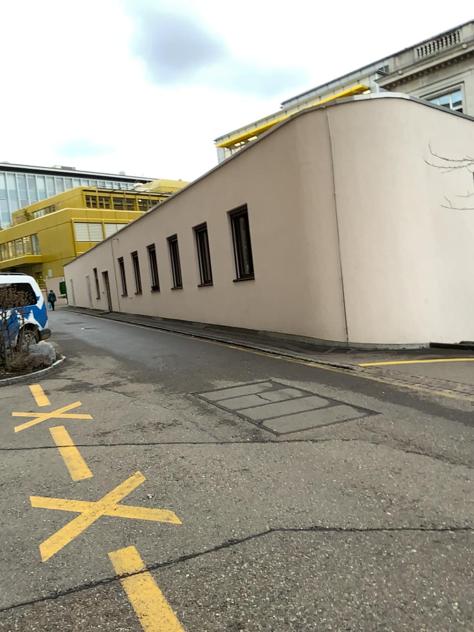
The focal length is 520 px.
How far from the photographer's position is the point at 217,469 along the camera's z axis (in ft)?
12.9

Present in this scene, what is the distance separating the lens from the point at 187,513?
10.6 feet

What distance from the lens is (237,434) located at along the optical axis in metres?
4.74

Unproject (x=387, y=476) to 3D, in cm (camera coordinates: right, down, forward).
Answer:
(104, 115, 359)

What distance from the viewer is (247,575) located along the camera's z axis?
2.52 m

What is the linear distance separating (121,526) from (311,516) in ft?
3.64

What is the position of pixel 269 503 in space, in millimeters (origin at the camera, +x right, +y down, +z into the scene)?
(209, 1223, 3295)

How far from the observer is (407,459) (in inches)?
153

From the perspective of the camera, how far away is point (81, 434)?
495 centimetres

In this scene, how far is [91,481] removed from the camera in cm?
380

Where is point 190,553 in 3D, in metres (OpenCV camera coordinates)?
(-0.24, 1.28, 2.75)

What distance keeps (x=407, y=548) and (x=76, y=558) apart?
5.65 feet

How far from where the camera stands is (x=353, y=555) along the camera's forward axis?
8.66 feet

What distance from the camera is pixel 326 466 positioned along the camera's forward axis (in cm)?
385
